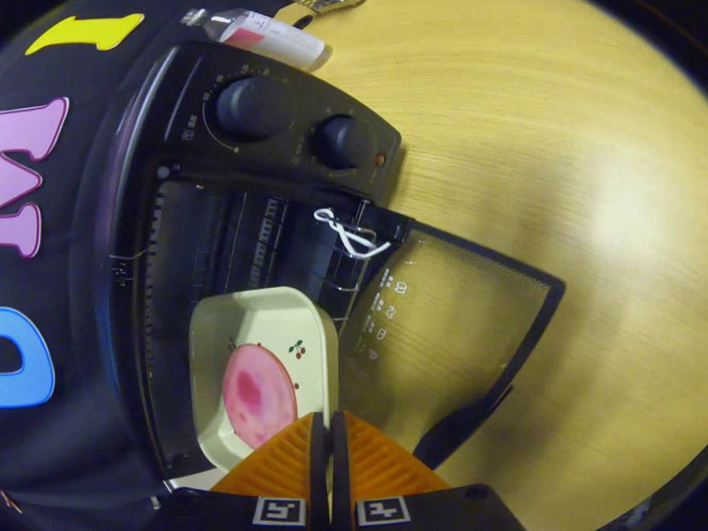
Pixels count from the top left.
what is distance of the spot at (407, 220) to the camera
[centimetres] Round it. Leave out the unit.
19
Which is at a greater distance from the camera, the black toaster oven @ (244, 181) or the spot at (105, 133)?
spot at (105, 133)
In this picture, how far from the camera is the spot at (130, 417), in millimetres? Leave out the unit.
128
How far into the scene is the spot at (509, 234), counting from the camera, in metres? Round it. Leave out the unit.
0.19
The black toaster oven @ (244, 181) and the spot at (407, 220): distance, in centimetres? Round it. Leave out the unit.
10
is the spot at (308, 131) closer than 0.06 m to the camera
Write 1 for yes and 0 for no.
0
